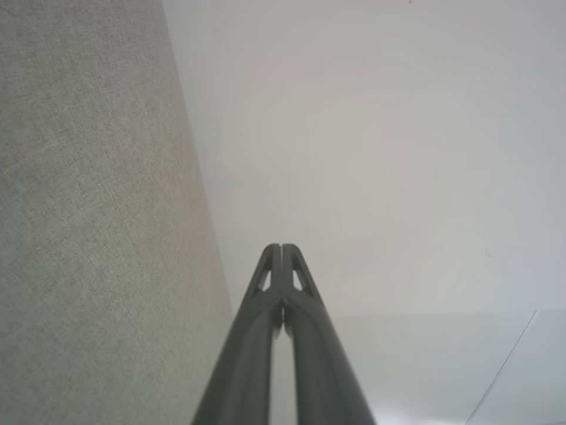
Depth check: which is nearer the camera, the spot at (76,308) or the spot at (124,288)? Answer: spot at (76,308)
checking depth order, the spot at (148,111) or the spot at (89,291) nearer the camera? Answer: spot at (89,291)
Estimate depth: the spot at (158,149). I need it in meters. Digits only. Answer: 0.270
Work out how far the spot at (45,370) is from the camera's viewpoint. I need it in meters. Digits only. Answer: 0.149
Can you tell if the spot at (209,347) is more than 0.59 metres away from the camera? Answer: no
